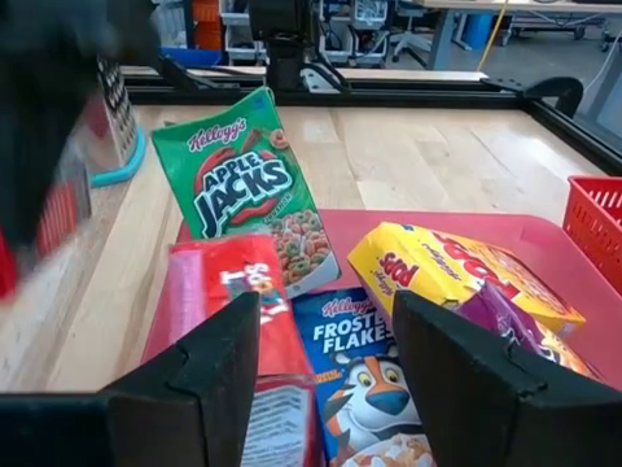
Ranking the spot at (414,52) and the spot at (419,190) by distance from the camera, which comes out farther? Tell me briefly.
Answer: Looks like the spot at (414,52).
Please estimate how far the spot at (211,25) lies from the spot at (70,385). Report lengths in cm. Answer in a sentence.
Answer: I get 242.5 centimetres.
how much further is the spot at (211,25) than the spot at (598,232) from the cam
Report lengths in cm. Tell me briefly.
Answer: 194.5 centimetres, approximately.
